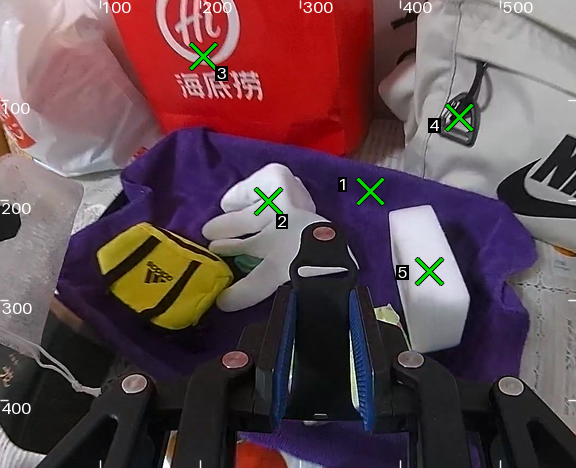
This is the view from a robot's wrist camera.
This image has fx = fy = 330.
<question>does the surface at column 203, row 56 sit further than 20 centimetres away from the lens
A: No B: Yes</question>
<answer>B</answer>
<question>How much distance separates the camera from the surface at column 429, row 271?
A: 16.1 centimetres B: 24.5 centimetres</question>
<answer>A</answer>
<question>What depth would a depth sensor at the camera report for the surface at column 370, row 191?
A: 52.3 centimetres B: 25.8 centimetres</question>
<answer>B</answer>
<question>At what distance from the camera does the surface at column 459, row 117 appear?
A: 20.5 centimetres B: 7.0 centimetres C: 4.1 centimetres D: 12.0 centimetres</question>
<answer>A</answer>
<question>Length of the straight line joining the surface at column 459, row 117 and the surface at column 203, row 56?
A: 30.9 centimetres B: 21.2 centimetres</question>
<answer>B</answer>
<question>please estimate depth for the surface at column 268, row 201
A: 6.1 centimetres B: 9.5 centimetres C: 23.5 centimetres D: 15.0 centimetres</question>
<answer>C</answer>
